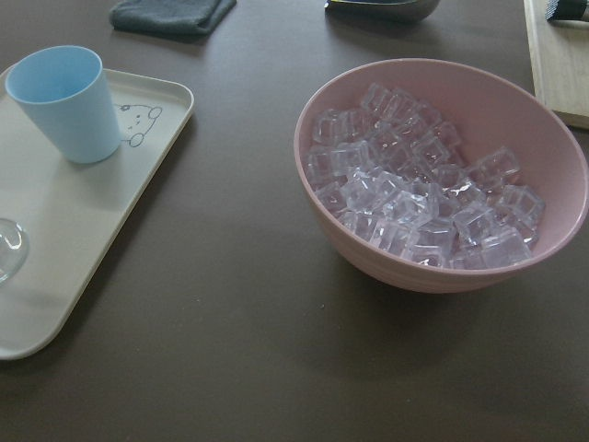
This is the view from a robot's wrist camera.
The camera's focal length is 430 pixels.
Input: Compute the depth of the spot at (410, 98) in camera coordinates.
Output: Approx. 36.1 centimetres
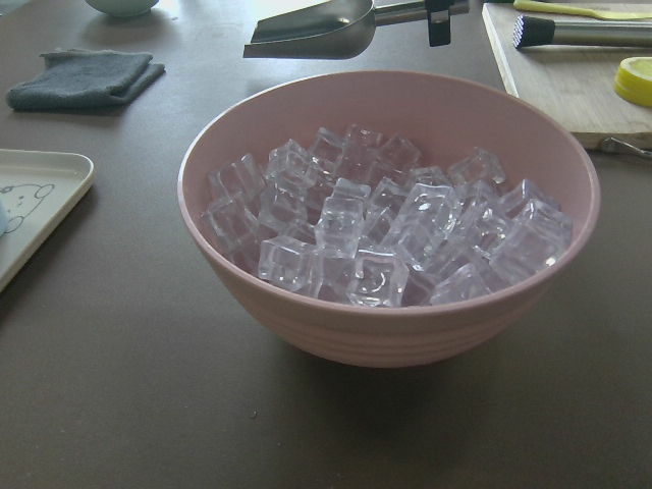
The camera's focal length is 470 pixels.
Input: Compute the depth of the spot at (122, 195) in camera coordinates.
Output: Approx. 38.1 centimetres
